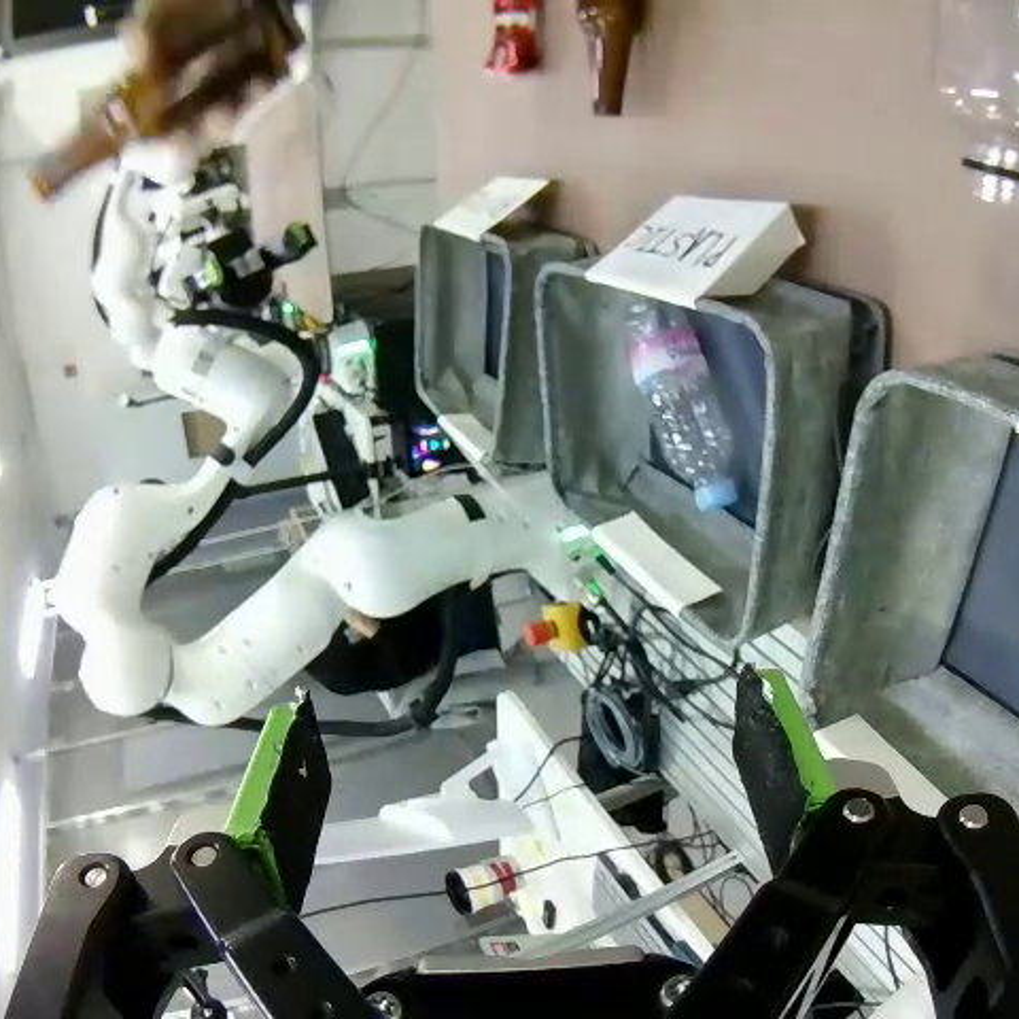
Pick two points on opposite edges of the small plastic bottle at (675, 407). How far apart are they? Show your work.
Actual size: about 5.2 cm
Opposite edges: (652, 416), (714, 393)
Size in pixels = sqrt((714 - 652)^2 + (416 - 393)^2) = 66 px
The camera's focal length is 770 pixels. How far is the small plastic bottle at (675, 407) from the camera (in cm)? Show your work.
Depth = focal length * actual size / size in pixels = 770 * 5.2 / 66 = 60.7 cm
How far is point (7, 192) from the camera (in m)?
4.335
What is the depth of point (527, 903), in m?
1.426
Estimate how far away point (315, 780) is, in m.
0.134
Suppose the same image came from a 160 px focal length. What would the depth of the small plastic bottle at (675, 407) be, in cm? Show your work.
Depth = focal length * actual size / size in pixels = 160 * 5.2 / 66 = 12.6 cm
